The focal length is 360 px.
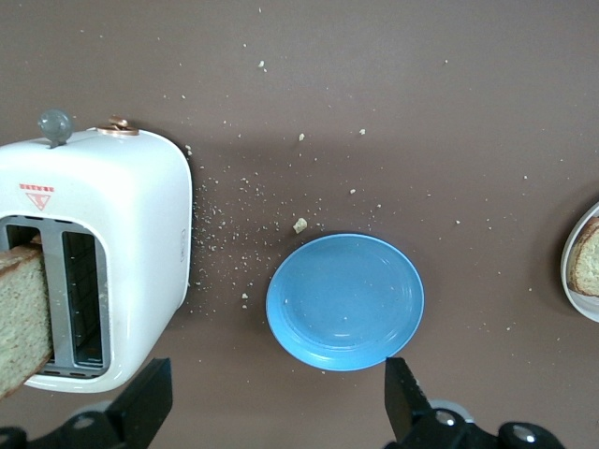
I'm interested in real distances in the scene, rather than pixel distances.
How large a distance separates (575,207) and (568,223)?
2.1cm

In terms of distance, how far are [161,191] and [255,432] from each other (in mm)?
422

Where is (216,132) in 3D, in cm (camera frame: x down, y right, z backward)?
(-10.8, -9.6, -40.7)

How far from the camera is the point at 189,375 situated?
521 mm

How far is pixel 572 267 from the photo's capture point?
0.438 meters

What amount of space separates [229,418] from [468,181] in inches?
18.83

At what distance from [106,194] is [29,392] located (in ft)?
1.499

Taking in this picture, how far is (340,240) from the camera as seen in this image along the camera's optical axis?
1.434 feet

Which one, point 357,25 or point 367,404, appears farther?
point 367,404

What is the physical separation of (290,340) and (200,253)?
0.164 m

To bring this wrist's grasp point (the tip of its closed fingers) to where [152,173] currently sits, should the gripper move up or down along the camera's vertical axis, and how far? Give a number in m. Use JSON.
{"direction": "up", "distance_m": 0.112}

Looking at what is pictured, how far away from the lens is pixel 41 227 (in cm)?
27.8

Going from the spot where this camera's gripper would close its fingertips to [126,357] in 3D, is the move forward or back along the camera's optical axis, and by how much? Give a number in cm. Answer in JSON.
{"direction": "forward", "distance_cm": 15.4}

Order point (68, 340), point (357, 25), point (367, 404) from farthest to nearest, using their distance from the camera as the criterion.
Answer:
point (367, 404), point (357, 25), point (68, 340)

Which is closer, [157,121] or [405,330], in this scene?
[157,121]

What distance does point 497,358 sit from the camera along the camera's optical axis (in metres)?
0.514

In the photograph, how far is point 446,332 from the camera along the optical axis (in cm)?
49.8

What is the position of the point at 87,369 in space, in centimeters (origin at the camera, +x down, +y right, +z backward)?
(12.7, -19.4, -32.4)

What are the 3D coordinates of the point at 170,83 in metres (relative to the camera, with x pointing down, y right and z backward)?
(-0.157, -0.142, -0.389)

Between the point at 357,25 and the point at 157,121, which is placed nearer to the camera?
the point at 357,25

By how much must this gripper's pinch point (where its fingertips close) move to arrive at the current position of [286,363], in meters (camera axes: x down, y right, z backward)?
(0.130, -0.012, -0.351)

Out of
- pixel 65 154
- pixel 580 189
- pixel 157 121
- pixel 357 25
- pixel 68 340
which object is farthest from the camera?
pixel 580 189

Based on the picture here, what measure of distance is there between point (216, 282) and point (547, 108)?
43.9cm

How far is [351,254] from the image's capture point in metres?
0.449

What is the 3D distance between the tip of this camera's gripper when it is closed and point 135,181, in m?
0.204

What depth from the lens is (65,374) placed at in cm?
32.4

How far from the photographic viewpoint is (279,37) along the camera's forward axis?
0.375 metres
